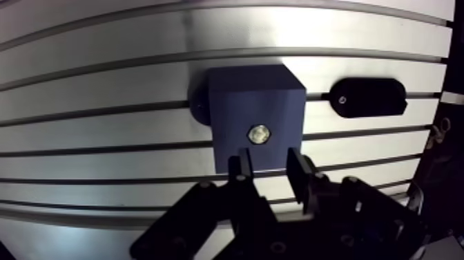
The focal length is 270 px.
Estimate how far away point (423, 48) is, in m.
0.24
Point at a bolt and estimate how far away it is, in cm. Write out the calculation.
Location: (258, 133)
Edges: (251, 142), (266, 127)
Size in pixels = √((266 - 251)² + (142 - 127)²) = 21 px
Actual size ≈ 1.6 cm
Depth = focal length · actual size / size in pixels = 270 · 1.6 / 21 = 20.6 cm
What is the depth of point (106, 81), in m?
0.25
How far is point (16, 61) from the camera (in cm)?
23.1
